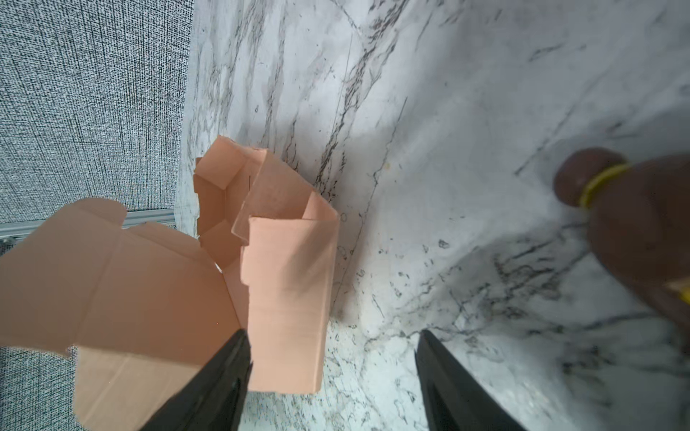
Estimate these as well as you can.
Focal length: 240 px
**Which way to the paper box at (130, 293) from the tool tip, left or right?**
Left

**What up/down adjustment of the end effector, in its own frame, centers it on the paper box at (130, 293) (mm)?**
Down 26 millimeters

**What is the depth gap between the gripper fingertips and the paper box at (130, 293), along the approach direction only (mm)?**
Around 51 millimeters

